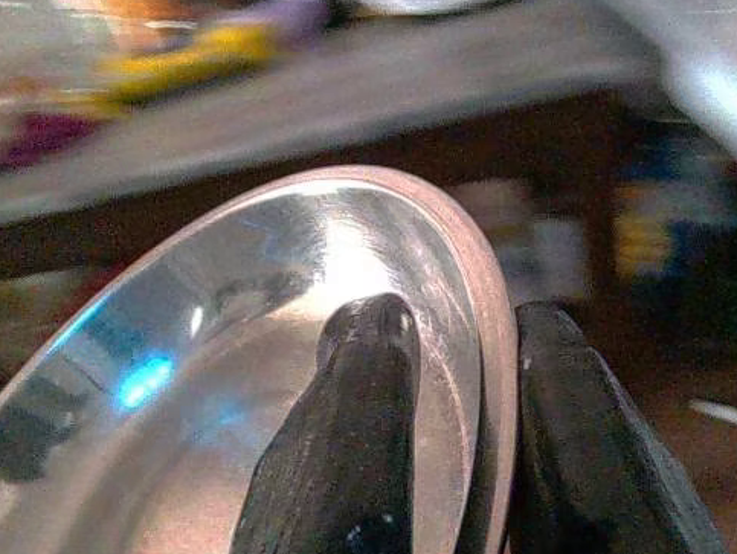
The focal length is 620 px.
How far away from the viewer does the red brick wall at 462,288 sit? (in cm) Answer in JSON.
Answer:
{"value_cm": null}
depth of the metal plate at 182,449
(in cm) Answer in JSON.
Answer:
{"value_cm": 18.6}
